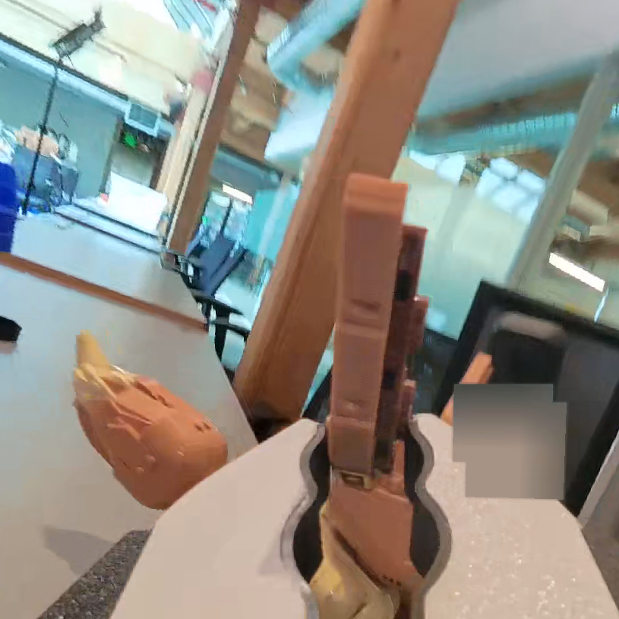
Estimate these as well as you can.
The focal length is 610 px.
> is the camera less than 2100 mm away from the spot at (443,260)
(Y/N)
N
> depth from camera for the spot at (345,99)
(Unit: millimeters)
1638 mm
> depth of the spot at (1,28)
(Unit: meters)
5.996 m
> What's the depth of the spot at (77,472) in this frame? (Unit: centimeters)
41.4 cm
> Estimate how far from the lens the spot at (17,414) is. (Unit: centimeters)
67.9 cm
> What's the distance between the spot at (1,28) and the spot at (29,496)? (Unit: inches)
254.3 in
